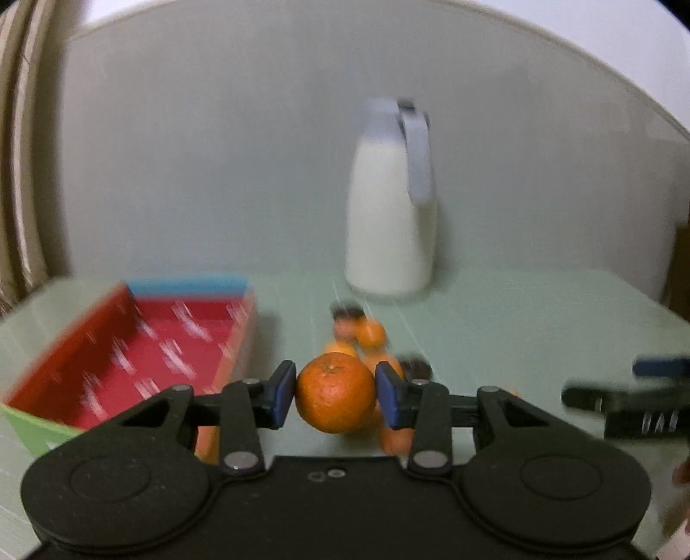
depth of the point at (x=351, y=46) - 43.3 cm.
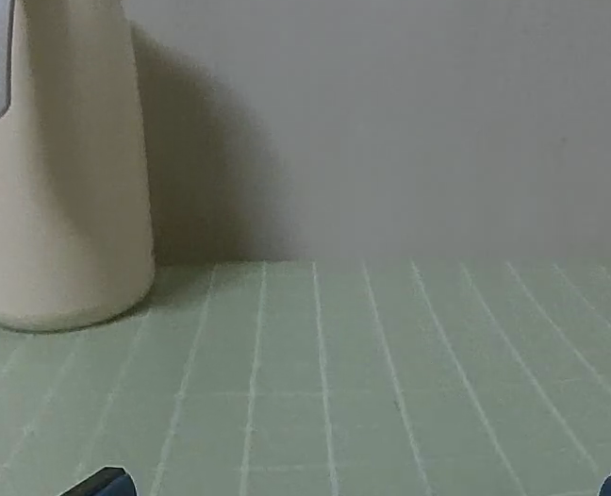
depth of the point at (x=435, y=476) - 28.3 cm.
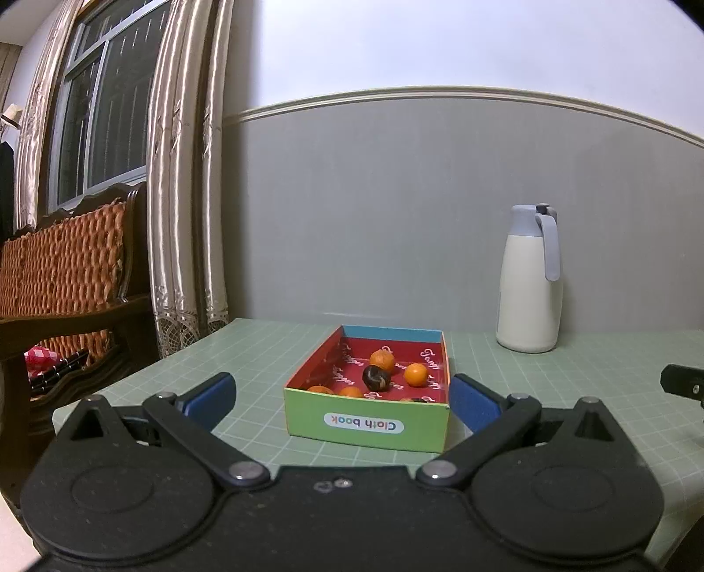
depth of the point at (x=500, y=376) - 45.4 cm.
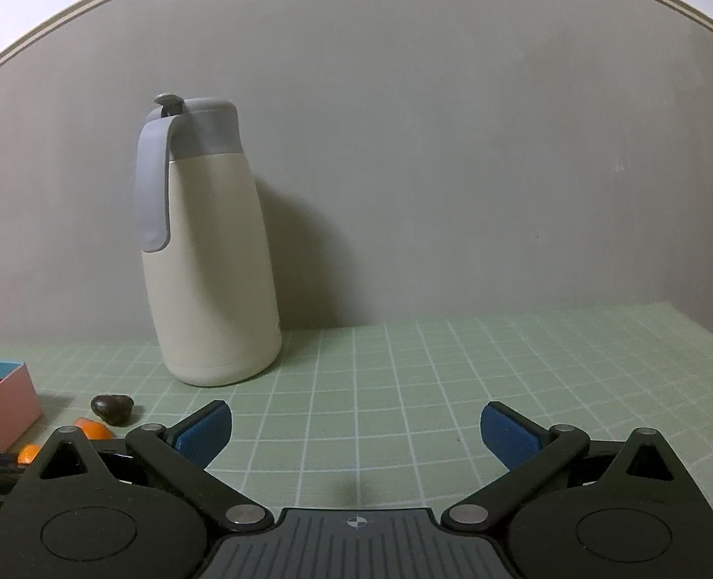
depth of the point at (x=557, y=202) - 43.7 cm.
